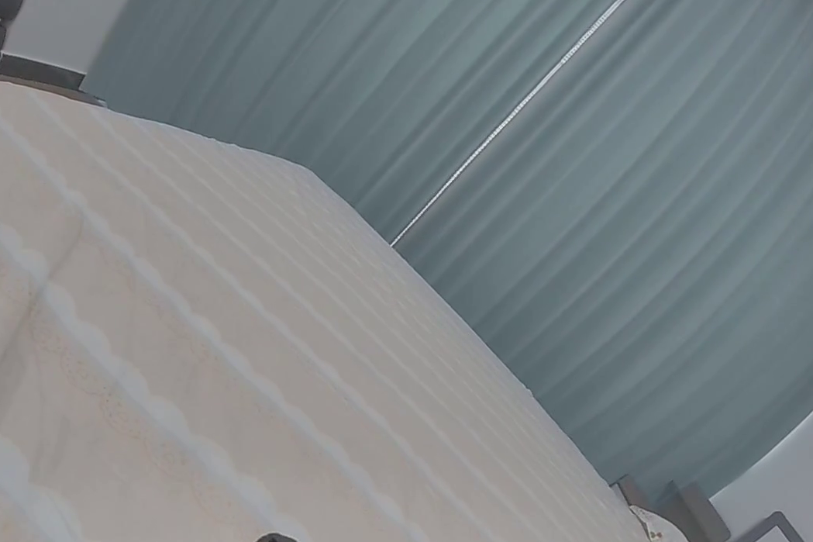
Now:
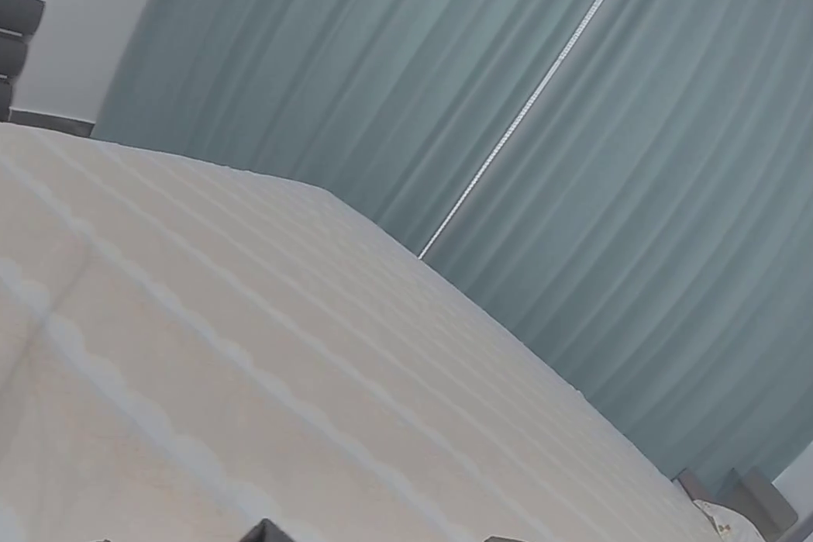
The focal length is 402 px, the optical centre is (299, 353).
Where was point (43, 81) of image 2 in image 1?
[37, 27]
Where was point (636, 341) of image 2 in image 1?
[594, 347]
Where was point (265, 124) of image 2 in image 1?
[257, 93]
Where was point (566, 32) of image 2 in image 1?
[567, 41]
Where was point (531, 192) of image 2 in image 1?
[510, 192]
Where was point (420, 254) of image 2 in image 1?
[393, 242]
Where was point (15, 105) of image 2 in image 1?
[7, 49]
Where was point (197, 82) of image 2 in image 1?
[193, 43]
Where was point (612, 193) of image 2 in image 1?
[589, 203]
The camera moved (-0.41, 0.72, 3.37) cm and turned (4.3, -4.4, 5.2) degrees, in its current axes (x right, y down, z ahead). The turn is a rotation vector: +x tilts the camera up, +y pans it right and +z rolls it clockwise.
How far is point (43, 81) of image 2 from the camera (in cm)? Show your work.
Match in image 1: (37, 27)
Lens distortion: too large to triangulate
Depth ~ 136.4 cm
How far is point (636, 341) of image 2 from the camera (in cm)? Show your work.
Match in image 1: (594, 347)
Lens distortion: too large to triangulate
Depth ~ 109.6 cm
